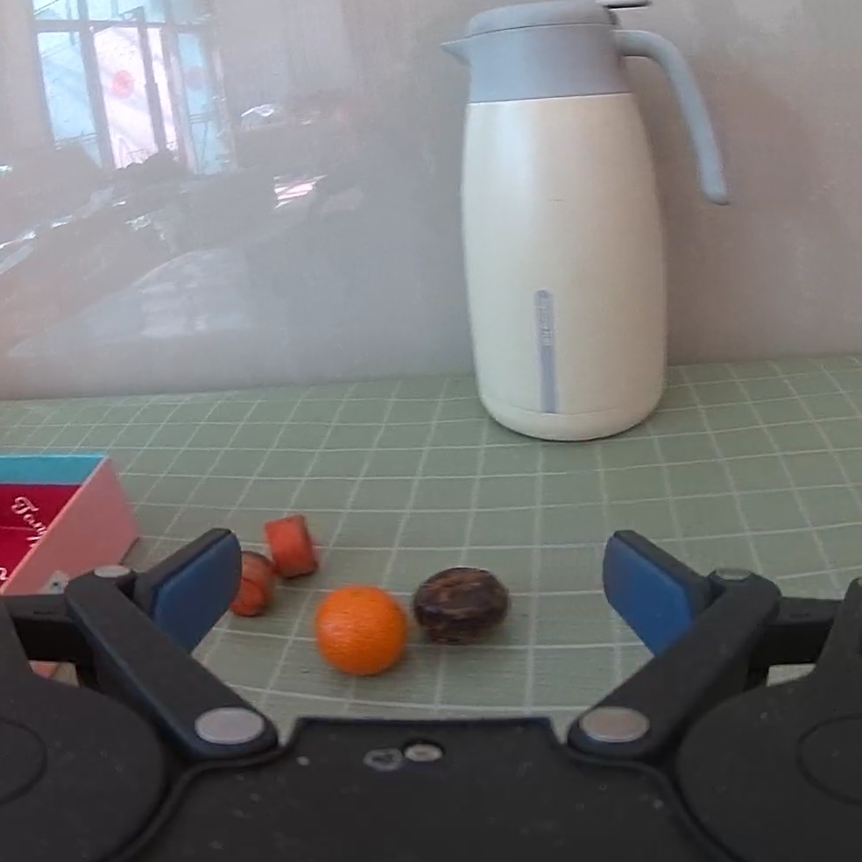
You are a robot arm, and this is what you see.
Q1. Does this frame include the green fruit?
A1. No.

